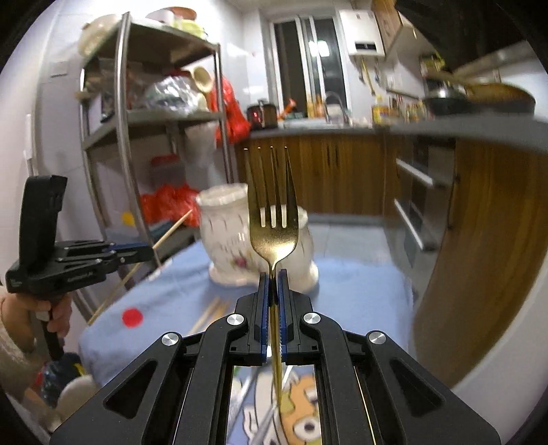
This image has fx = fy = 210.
The camera is separated from the surface at (176, 157) by 91.6 cm.
Measured in 3D, the distance from the surface at (358, 198) to the surface at (179, 213) is 128.9 cm.
The surface at (252, 91) lies at roughly 179.1 cm from the camera.
Relative to the camera, the surface at (179, 213) sits at a depth of 70.1 cm.
From where the picture was taken, the surface at (390, 216) is about 122.3 cm away.
Depth-wise, of the surface at (253, 406) and the surface at (358, 198), the nearer is the surface at (253, 406).
The range from the camera to the surface at (140, 327) is 24.4 cm.
